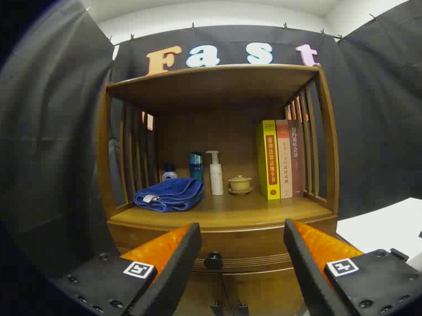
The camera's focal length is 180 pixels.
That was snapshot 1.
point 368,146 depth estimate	88.4 centimetres
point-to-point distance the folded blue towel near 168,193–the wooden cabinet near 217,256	24.1 centimetres
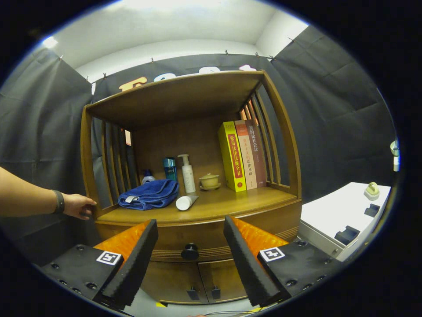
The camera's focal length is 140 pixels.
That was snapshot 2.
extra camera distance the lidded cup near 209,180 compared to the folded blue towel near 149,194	17.9 centimetres
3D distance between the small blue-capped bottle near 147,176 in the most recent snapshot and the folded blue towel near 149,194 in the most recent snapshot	23.1 centimetres
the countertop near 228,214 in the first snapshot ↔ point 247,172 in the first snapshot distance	31.2 centimetres
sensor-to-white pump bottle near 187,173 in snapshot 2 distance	61.2 centimetres
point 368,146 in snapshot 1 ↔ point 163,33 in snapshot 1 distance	204.8 centimetres
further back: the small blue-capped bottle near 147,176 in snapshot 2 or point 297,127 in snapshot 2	Point 297,127 in snapshot 2
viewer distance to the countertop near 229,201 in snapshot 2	39.6 centimetres
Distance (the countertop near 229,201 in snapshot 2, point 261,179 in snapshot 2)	17.5 centimetres
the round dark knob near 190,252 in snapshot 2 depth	24.7 centimetres
